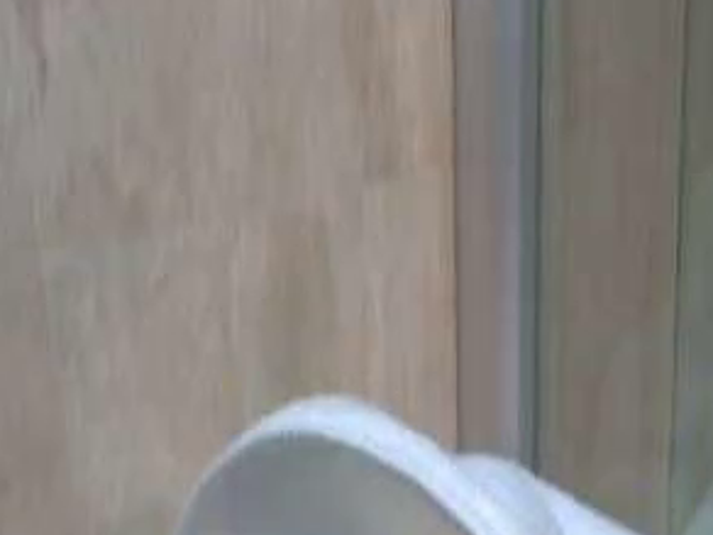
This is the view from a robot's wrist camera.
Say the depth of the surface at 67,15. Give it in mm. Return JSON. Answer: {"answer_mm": 250}
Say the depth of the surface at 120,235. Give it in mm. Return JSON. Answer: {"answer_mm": 268}
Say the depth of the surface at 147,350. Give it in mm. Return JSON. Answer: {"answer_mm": 277}
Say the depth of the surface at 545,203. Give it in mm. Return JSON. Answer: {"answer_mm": 408}
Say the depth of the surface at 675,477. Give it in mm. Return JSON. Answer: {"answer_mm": 385}
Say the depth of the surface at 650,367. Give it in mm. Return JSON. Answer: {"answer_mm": 387}
